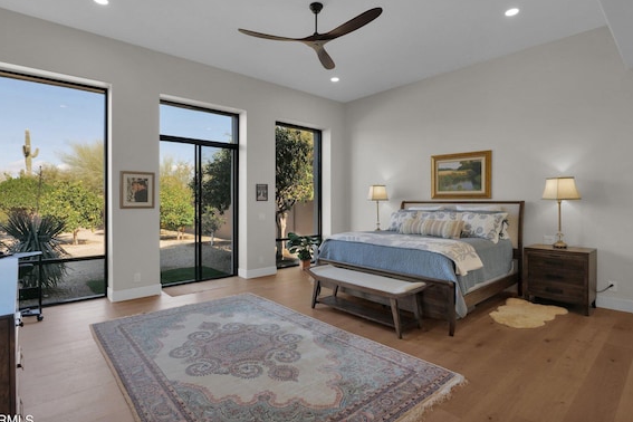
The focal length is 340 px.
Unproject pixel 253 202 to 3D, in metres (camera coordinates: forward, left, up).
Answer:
(5.53, 1.03, 0.14)

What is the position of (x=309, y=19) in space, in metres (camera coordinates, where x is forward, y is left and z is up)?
(3.63, 0.08, 2.09)

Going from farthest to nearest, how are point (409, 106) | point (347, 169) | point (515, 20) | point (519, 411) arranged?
point (347, 169) → point (409, 106) → point (515, 20) → point (519, 411)

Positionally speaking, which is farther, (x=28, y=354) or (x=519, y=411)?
(x=28, y=354)

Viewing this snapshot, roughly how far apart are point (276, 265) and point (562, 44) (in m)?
5.19

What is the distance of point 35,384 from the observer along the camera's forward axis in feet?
7.47

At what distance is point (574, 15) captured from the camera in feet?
11.8

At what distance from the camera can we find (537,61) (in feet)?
14.4

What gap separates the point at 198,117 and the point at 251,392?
419 cm

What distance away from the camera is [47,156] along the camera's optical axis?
386 centimetres

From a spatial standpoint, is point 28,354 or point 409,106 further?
point 409,106

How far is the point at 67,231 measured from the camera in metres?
4.06

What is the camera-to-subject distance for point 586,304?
368 centimetres

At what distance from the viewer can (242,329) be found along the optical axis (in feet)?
10.6

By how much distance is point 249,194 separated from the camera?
547 cm

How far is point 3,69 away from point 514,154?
6239 millimetres

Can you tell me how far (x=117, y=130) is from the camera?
163 inches

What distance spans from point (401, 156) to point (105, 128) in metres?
4.51

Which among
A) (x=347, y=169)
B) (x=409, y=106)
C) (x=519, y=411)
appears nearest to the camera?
(x=519, y=411)

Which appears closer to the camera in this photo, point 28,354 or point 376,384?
point 376,384

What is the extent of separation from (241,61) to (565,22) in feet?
13.0

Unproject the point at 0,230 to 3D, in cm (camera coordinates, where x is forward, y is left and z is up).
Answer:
(365, 347, -21)

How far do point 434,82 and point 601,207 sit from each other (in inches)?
113
